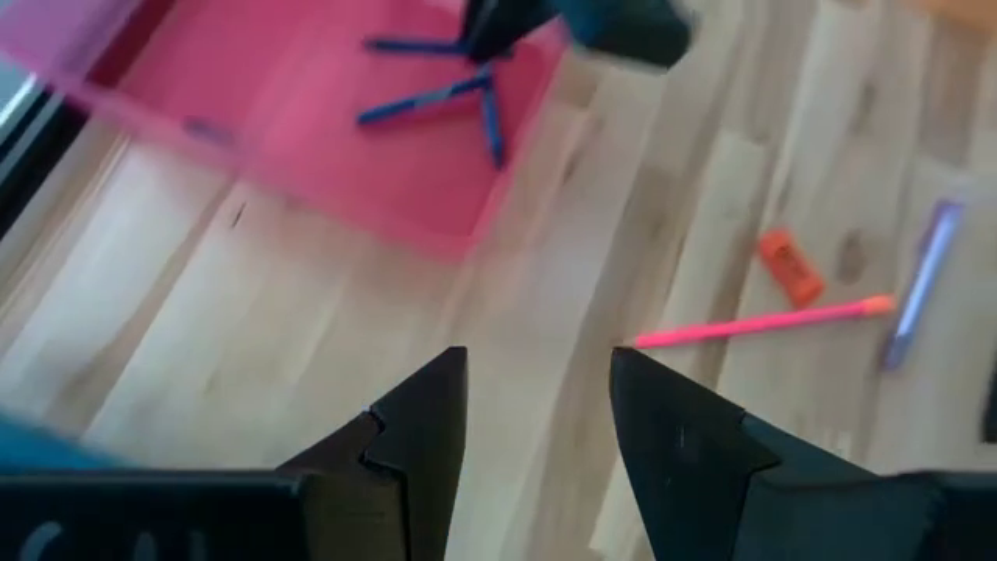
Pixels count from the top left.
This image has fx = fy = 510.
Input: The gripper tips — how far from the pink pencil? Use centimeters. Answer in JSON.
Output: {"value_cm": 30.8}
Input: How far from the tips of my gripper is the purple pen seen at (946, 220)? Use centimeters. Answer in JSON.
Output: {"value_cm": 38.3}
